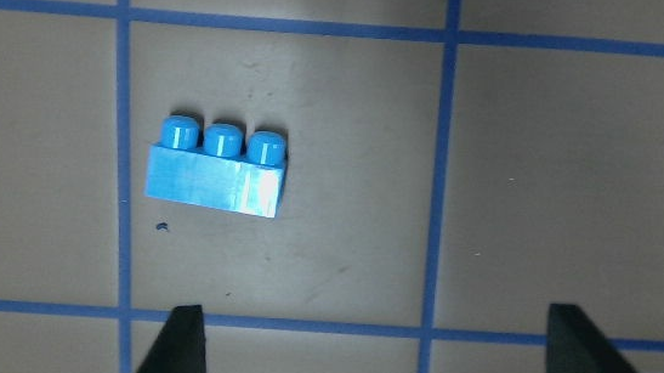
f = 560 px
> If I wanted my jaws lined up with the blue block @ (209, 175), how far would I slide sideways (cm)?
10.4 cm to the left
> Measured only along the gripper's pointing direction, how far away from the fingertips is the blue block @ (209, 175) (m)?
roughly 0.239 m
